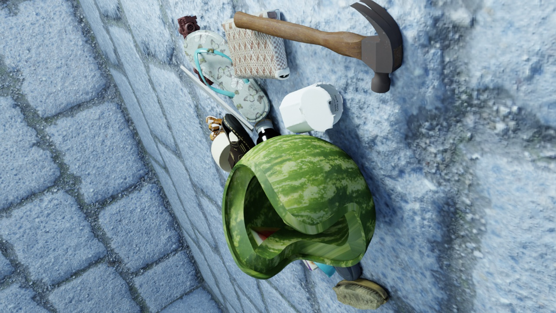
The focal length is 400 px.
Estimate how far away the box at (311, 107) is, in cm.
65.5
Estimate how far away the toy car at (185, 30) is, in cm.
98.8
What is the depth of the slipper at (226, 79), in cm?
88.8
